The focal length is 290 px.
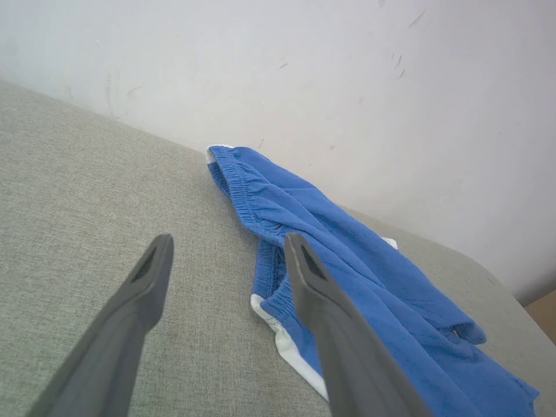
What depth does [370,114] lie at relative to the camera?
20.45 inches

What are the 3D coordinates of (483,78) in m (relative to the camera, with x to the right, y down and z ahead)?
(0.341, -0.217, 0.511)

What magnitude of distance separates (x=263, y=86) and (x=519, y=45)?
16.28 inches

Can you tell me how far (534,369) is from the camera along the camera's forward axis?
14.25 inches

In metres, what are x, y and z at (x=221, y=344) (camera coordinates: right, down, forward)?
(-0.034, 0.081, 0.169)

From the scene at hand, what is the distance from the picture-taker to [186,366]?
0.150 metres

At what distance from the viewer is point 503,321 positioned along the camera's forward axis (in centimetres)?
42.6

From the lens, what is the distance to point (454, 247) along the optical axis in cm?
80.3

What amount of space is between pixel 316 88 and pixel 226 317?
40.4 cm

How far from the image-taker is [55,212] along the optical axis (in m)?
0.174

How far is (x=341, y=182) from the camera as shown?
60.7 cm

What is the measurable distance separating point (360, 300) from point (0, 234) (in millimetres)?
239

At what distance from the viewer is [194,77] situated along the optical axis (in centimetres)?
43.0

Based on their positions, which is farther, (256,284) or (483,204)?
(483,204)

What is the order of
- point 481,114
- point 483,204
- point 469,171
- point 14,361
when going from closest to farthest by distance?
point 14,361, point 481,114, point 469,171, point 483,204

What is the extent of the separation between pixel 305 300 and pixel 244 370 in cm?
10.9

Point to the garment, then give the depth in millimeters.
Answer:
[363, 277], 235 millimeters

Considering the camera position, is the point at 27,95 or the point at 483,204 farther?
the point at 483,204
